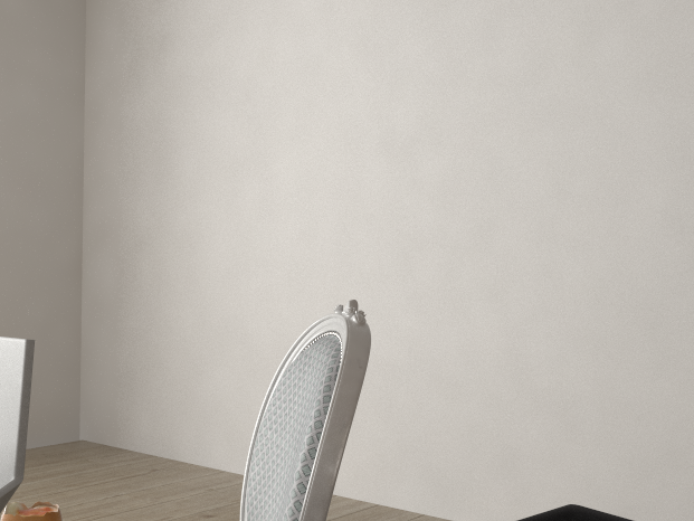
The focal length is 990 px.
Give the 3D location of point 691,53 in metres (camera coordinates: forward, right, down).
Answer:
(2.81, 0.98, -0.59)

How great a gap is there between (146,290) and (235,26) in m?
1.22

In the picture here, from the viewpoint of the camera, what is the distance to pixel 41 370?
4499 mm

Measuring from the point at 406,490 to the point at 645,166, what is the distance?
4.52 feet

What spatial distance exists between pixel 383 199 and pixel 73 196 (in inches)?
70.4

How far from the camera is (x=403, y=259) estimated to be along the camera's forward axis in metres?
3.46

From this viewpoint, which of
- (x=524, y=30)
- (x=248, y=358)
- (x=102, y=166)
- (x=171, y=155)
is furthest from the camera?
(x=102, y=166)

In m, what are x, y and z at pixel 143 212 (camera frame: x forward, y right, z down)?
(4.37, -0.90, -0.21)

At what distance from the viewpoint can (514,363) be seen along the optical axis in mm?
3185

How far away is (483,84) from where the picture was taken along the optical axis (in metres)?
3.25

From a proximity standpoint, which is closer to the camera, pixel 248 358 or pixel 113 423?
pixel 248 358

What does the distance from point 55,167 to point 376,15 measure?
182cm

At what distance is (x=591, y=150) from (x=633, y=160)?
0.14 m

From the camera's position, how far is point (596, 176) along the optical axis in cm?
300

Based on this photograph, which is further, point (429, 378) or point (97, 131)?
point (97, 131)

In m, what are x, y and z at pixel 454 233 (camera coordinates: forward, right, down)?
(3.33, 0.36, -0.09)

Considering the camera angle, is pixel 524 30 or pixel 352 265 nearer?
pixel 524 30

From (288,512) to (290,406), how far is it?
7.5 inches

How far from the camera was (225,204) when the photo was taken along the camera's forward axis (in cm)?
403

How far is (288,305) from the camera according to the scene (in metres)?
3.81

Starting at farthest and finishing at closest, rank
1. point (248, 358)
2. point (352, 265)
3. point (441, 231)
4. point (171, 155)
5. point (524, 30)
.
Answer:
point (171, 155), point (248, 358), point (352, 265), point (441, 231), point (524, 30)

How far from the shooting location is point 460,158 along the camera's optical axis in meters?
3.31

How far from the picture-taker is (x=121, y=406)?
14.6 feet
